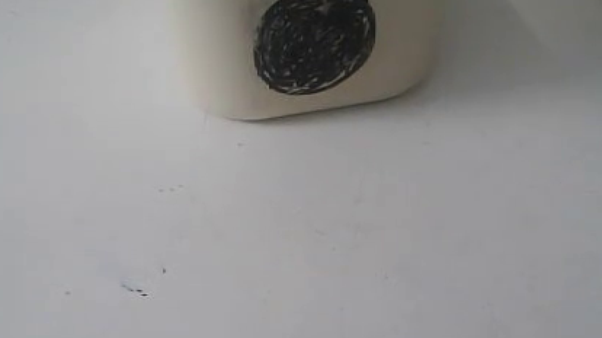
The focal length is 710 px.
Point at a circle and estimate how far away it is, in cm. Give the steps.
Location: (314, 40)
Opposite edges: (254, 59), (375, 22)
Size in the image = sqrt((375 - 254)^2 + (59 - 22)^2) = 127 px
Actual size: about 6.7 cm
Depth = focal length * actual size / size in the image = 710 * 6.7 / 127 = 37.5 cm
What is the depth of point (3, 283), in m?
0.326
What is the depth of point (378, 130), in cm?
40.7
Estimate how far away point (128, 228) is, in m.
0.352
